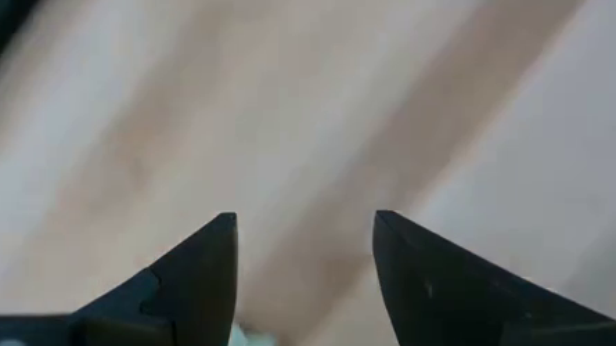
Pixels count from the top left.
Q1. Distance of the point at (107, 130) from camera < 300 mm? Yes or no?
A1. Yes

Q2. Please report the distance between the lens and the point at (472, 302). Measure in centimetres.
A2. Around 6.8 cm.

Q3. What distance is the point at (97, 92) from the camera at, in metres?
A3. The camera is 0.209 m from the point at (97, 92).

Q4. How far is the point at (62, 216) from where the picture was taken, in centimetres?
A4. 19.8 cm, roughly.

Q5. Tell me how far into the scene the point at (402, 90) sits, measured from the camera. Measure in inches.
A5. Roughly 6.4 in.

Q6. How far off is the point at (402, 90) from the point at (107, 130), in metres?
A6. About 0.133 m, straight-line.

